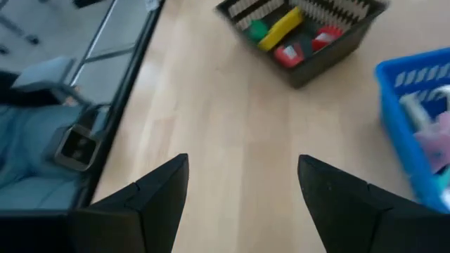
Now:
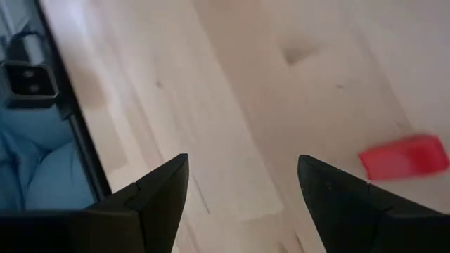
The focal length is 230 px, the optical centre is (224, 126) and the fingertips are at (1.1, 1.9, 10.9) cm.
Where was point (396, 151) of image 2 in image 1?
out of view
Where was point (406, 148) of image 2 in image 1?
out of view
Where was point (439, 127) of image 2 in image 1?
out of view
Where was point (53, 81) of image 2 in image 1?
[94, 153]
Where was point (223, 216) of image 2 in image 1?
out of view
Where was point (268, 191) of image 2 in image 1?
out of view
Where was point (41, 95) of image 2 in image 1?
[77, 161]
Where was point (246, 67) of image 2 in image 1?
out of view
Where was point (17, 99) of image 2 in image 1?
[58, 161]
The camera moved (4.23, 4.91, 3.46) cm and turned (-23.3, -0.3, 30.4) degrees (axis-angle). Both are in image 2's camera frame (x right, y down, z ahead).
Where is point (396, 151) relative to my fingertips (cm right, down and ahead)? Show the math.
Match in image 1: out of view, so can't triangulate
Depth: about 12.6 cm
Right of the camera: about 9.6 cm
Down from the camera: about 1.4 cm
From the fingertips = (right, down, depth) - fingertips = (9.6, 1.4, 12.6) - (1.1, 1.9, 10.9) = (8.5, -0.5, 1.7) cm
Is that point where the fingertips would close? no
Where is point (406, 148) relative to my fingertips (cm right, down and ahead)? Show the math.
Match in image 1: out of view, so can't triangulate
Depth: about 12.3 cm
Right of the camera: about 9.9 cm
Down from the camera: about 1.2 cm
From the fingertips = (right, down, depth) - fingertips = (9.9, 1.2, 12.3) - (1.1, 1.9, 10.9) = (8.8, -0.7, 1.4) cm
Is that point where the fingertips would close? no
